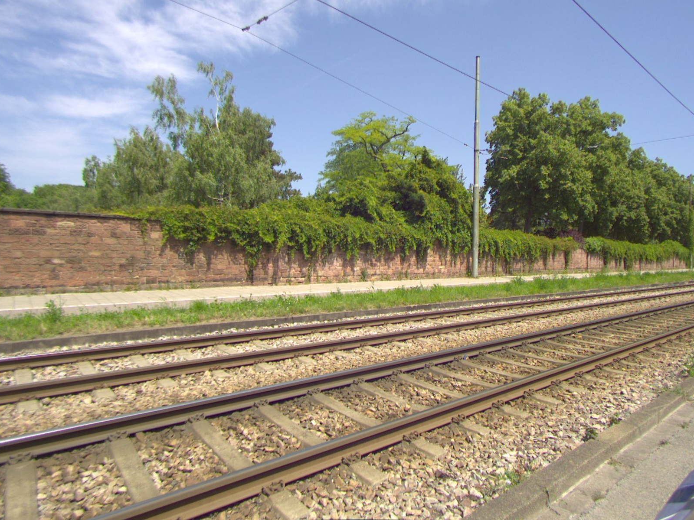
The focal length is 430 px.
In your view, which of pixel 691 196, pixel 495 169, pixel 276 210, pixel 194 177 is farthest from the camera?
pixel 691 196

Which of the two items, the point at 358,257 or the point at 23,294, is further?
the point at 358,257

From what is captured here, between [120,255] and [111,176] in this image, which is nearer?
[120,255]

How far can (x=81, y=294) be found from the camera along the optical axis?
38.2 ft

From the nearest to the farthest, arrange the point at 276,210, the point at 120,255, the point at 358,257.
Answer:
the point at 120,255, the point at 276,210, the point at 358,257

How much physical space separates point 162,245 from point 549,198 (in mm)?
35586

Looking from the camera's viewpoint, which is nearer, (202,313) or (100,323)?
(100,323)

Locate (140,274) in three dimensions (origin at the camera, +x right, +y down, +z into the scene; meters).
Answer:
(-6.04, 0.40, 12.85)

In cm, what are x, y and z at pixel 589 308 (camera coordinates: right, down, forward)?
(724, 140, 1260)

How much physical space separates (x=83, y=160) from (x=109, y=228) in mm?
77263

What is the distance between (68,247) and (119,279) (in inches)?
58.8

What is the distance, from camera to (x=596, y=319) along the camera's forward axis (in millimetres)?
10509

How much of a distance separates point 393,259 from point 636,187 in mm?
36281

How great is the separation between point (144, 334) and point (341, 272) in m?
10.6

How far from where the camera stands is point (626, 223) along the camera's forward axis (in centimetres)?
4870

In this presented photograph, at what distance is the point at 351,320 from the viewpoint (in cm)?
906

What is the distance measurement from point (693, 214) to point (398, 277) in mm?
61178

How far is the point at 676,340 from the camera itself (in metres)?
7.85

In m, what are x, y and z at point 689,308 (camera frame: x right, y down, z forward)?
(10.79, 1.46, 13.19)

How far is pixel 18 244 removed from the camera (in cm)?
1117

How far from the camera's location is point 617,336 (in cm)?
843

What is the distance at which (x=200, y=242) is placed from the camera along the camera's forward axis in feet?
45.2

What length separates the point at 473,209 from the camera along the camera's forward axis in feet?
76.6
